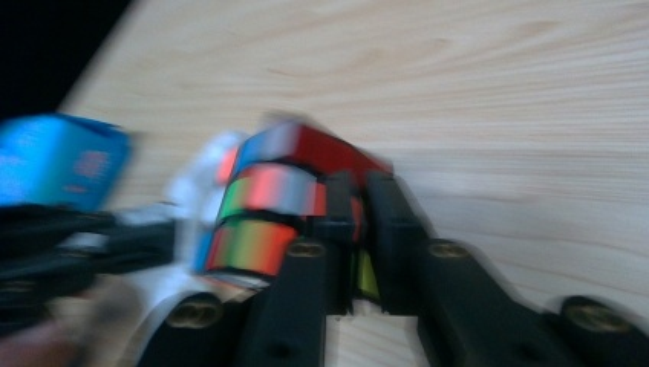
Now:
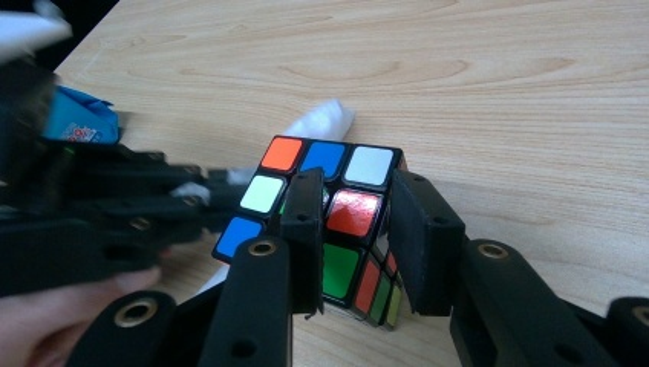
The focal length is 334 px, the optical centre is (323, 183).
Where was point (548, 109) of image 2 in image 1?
[528, 78]
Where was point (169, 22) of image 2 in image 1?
[168, 38]
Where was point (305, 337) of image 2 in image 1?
hidden
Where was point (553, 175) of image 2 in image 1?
[534, 148]
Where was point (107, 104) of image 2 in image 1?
[116, 127]
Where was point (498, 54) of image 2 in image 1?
[476, 26]
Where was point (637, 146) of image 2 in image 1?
[622, 106]
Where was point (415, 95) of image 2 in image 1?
[395, 81]
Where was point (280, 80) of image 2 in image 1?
[268, 82]
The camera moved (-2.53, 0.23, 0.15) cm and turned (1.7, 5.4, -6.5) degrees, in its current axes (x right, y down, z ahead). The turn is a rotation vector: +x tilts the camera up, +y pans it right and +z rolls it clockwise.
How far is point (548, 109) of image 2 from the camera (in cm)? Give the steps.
Match in image 1: (528, 78)
Lens distortion: small
With the camera's turn undone = (528, 78) rotated by (-1.7, -5.4, 6.5) degrees = (495, 115)
Shift in x = 495 - 548 = -53 px
Pixels from centre = 495 - 323 = 172 px
Depth = (focal length * move right - pixels from centre * move ahead) / shift = (334 * (-2.53) - 172 * 0.15) / (-53) = (-845.02 - 25.8) / (-53) = -870.82 / (-53) = 16.4 cm
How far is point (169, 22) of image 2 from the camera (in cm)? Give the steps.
Match in image 1: (168, 38)
Lens distortion: small
With the camera's turn undone = (168, 38) rotated by (-1.7, -5.4, 6.5) degrees = (148, 24)
Shift in x = 148 - 169 = -21 px
Pixels from centre = 148 - 323 = -175 px
Depth = (focal length * move right - pixels from centre * move ahead) / shift = (334 * (-2.53) - (-175) * 0.15) / (-21) = (-845.02 - (-26.25)) / (-21) = -818.77 / (-21) = 39.0 cm
